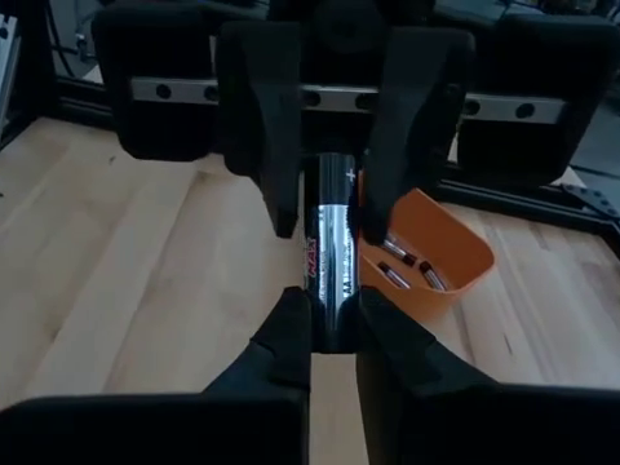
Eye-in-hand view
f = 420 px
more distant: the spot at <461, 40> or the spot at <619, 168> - The spot at <619, 168>.
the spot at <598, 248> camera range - 547 mm.
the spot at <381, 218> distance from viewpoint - 109 mm.
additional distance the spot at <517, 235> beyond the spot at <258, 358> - 454 mm.
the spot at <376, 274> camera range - 367 mm.
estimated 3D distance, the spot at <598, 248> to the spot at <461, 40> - 522 mm.
